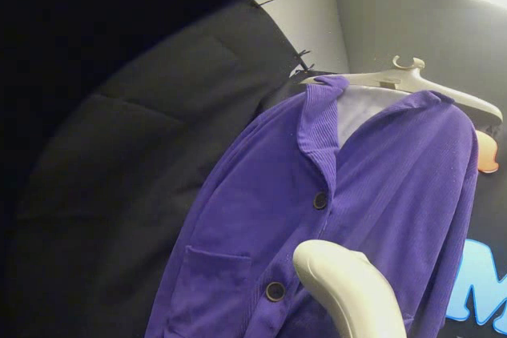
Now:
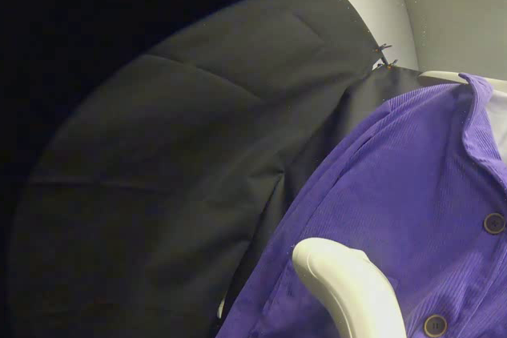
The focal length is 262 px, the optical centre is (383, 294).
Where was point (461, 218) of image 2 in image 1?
[296, 202]
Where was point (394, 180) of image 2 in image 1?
[251, 182]
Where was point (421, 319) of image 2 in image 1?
[263, 287]
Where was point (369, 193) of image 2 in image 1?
[234, 196]
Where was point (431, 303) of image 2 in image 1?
[269, 272]
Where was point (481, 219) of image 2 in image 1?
[312, 198]
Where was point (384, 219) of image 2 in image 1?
[242, 214]
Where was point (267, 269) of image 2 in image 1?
[172, 268]
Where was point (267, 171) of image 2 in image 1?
[188, 185]
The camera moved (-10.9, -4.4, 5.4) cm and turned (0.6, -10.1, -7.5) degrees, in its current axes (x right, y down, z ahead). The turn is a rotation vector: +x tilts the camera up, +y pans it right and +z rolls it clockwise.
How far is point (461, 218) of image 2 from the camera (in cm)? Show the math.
Match in image 1: (296, 202)
Lens distortion: too large to triangulate
Estimated depth ≈ 23.2 cm
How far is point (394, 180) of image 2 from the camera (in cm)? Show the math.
Match in image 1: (251, 182)
Lens distortion: too large to triangulate
Estimated depth ≈ 25.4 cm
